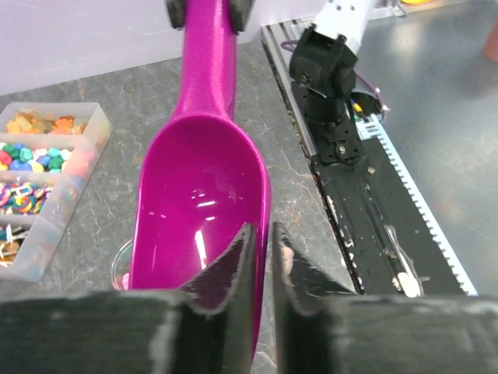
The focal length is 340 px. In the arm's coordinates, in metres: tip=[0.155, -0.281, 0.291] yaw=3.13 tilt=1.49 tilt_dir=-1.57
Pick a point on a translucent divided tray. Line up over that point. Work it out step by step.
Translucent divided tray: pixel (45, 224)
Where the gripper would land: (300, 345)
Gap right in the image ≈ -0.332 m
Gap up in the image ≈ 0.151 m
Image right, in the arm's axes = (cos(yaw), sin(yaw)) = (cos(3.13), sin(3.13)) = (-1.000, 0.012)
Image up, in the arm's axes = (-sin(yaw), cos(yaw)) = (-0.012, -1.000)
Move = gap right × image right + gap up × image up = -0.332 × (-1.000, 0.012) + 0.151 × (-0.012, -1.000) = (0.330, -0.155) m
New position = tip + move = (0.155, -0.281) + (0.330, -0.155) = (0.485, -0.436) m
Distance to move = √(0.330² + (-0.155)²) = 0.365 m
Lined up before moving (within 0.02 m)? 0.365 ≥ 0.02, so no
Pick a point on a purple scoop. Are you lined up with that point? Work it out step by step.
Purple scoop: pixel (203, 183)
Where the gripper would land: (300, 345)
Gap right in the image ≈ -0.031 m
Gap up in the image ≈ 0.032 m
Image right, in the arm's axes = (cos(yaw), sin(yaw)) = (cos(3.13), sin(3.13)) = (-1.000, 0.012)
Image up, in the arm's axes = (-sin(yaw), cos(yaw)) = (-0.012, -1.000)
Move = gap right × image right + gap up × image up = -0.031 × (-1.000, 0.012) + 0.032 × (-0.012, -1.000) = (0.031, -0.032) m
New position = tip + move = (0.155, -0.281) + (0.031, -0.032) = (0.186, -0.313) m
Distance to move = √(0.031² + (-0.032)²) = 0.045 m
Lined up (within 0.02 m)? 0.045 ≥ 0.02, so no
